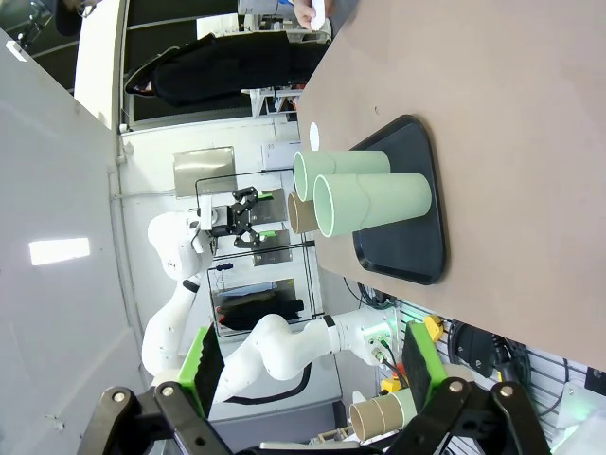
pixel (x=282, y=268) distance from lens = 13.5 feet.
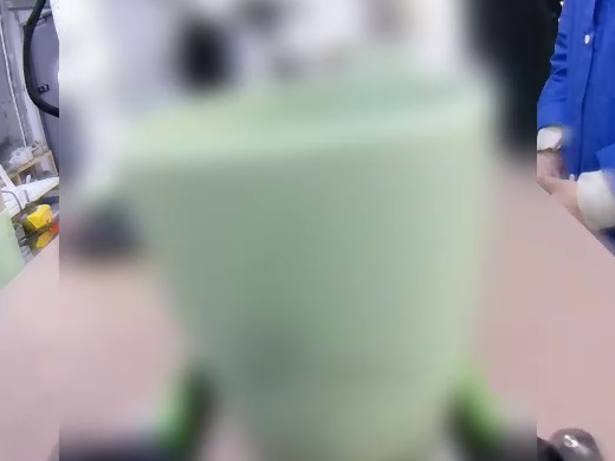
pixel (x=593, y=362) distance from lens = 0.7 feet.
